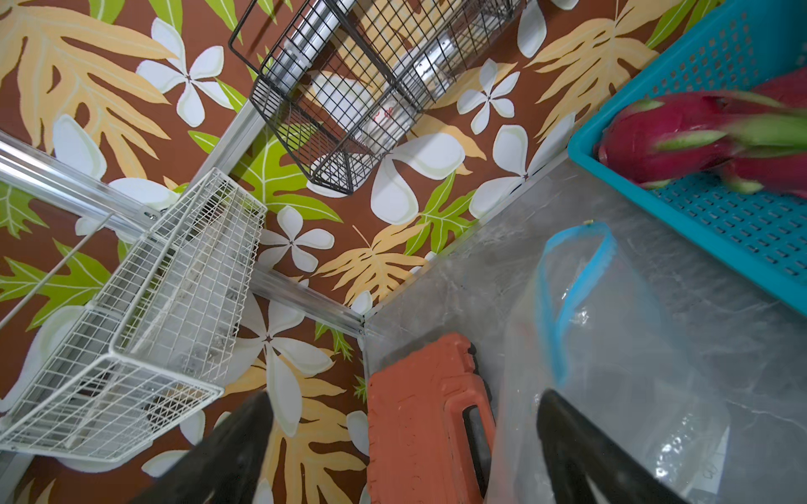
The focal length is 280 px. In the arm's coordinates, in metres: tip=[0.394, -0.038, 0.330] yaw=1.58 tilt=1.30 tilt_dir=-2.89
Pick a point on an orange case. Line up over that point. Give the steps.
Orange case: pixel (421, 392)
Going straight down, the gripper lands at: (612, 485)
Error right in the image ≈ -0.181 m
Error up in the image ≈ 0.102 m
Image right, in the arm's axes = (cos(yaw), sin(yaw)) = (cos(1.58), sin(1.58)) = (-0.009, 1.000)
Image up, in the arm's axes = (-sin(yaw), cos(yaw)) = (-1.000, -0.009)
Move = error right × image right + error up × image up = -0.181 × (-0.009, 1.000) + 0.102 × (-1.000, -0.009) = (-0.100, -0.182) m
Goal = tip + move = (0.394, -0.038) + (-0.100, -0.182) = (0.294, -0.220) m
Length of the move = √((-0.100)² + (-0.182)²) = 0.208 m
Lined up before moving (within 0.02 m)? 0.208 ≥ 0.02, so no
